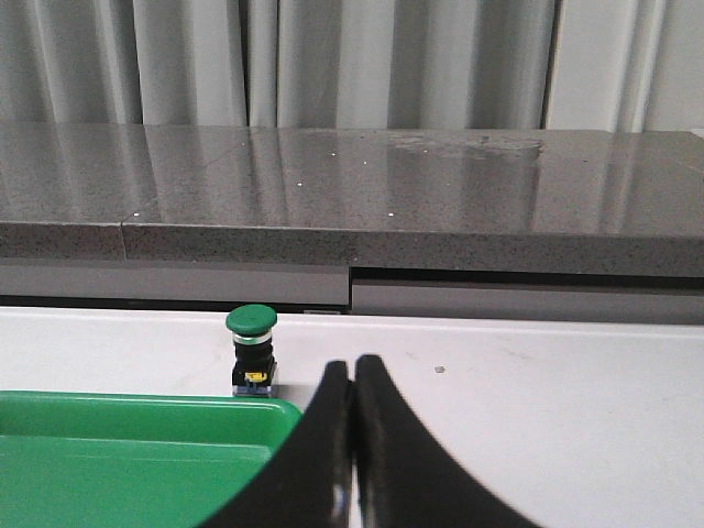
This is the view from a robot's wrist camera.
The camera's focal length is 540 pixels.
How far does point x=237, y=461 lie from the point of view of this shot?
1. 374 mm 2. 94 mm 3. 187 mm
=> 1. 374 mm
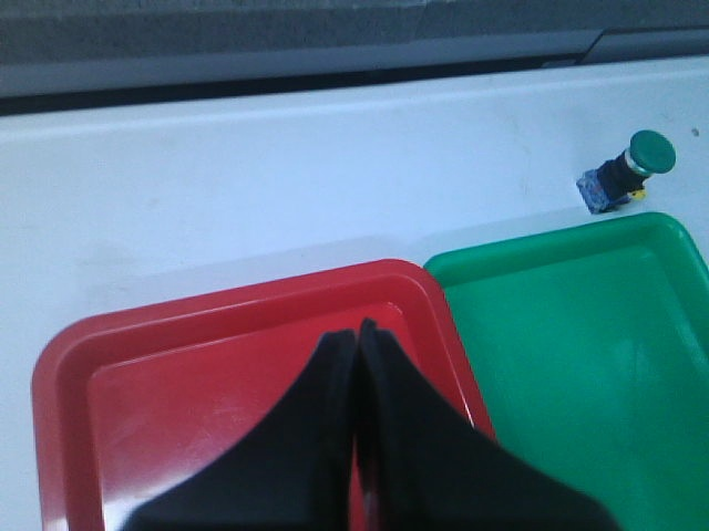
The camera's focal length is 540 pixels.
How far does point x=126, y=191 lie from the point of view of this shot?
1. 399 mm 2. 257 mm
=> 1. 399 mm
